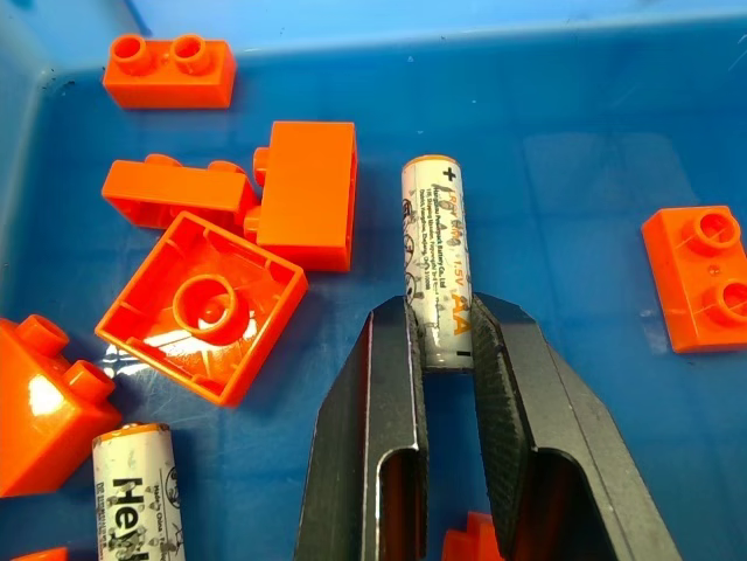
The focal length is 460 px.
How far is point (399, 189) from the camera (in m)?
0.125
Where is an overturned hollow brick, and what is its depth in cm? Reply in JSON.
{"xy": [199, 304], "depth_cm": 10.5}
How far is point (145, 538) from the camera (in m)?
0.086
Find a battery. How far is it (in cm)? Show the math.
Location: (438, 275)
Edges: (405, 265), (468, 260)
Size in pixels = sqrt((468 - 405)^2 + (265 - 260)^2) = 63 px
Actual size ≈ 1.4 cm
Distance from the camera = focal length * actual size / size in pixels = 460 * 1.4 / 63 = 10.2 cm
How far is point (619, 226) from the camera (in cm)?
12.0
